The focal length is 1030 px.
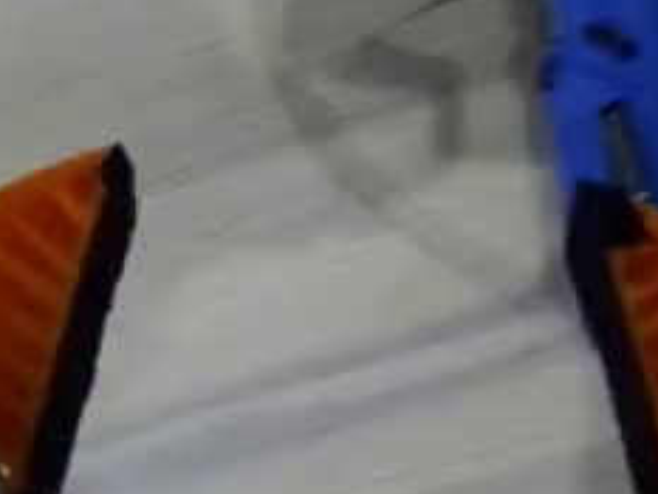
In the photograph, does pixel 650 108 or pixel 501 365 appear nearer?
pixel 650 108

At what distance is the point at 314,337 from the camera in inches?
15.58

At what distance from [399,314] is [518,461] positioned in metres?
0.07

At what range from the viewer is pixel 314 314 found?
0.39 metres

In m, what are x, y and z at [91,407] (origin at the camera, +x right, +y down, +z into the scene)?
(-0.094, 0.063, 0.418)

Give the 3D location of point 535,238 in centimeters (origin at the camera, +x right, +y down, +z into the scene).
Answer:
(7.4, -0.3, 37.2)

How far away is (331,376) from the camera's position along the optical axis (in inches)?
15.78

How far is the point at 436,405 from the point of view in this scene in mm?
400

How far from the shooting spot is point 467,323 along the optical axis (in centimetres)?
38.6

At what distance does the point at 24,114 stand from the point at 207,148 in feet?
0.23

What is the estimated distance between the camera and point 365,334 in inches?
15.47

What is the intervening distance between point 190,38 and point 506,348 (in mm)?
162

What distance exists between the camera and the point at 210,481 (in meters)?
0.42

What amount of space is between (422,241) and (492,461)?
9.3 centimetres

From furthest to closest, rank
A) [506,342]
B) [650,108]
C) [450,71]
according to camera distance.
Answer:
1. [506,342]
2. [450,71]
3. [650,108]

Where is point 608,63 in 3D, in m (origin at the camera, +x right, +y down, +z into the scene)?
(0.085, -0.056, 0.309)

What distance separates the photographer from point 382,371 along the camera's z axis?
1.303ft

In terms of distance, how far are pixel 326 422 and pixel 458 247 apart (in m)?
0.09

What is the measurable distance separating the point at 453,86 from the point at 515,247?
0.06 metres

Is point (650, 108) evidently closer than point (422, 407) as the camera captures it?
Yes

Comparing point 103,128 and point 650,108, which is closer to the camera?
point 650,108

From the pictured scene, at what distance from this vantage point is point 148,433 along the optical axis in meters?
0.42

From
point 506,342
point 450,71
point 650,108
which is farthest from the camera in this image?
point 506,342
